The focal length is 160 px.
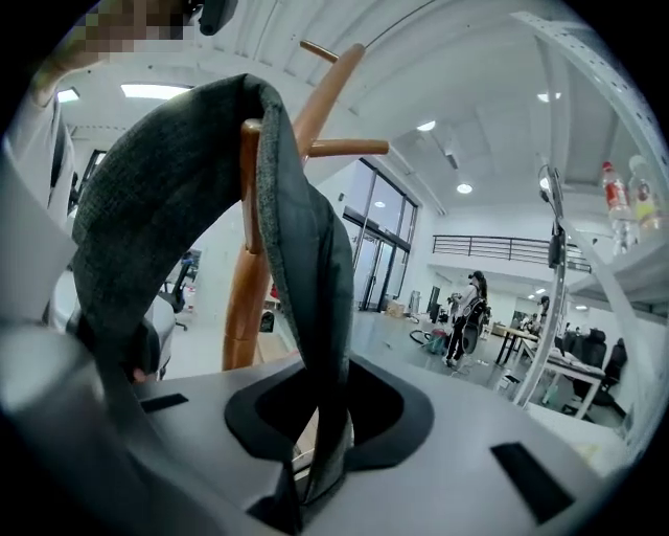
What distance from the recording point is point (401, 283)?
5171 millimetres

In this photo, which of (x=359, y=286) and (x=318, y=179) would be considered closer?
(x=318, y=179)

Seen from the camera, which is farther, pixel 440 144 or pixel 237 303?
pixel 440 144

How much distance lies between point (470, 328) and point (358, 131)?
9.193 ft

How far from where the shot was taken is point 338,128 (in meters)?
1.368

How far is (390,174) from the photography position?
401.5 centimetres

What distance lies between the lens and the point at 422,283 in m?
4.881

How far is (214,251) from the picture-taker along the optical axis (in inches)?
83.44

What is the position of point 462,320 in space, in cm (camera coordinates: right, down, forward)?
(183.1, 71.9, 186.9)

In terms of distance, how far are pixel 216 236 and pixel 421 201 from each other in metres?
5.419

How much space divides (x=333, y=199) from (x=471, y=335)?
11.659 ft

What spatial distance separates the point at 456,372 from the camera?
69.67 inches

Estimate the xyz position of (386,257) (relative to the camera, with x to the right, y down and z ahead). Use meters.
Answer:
(1.566, -0.430, 4.749)

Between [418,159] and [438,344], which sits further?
[418,159]

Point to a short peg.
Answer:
(250, 188)

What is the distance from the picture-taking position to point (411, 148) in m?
3.027

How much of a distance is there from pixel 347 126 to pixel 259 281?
1.930 meters

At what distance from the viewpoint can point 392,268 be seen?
490.7cm
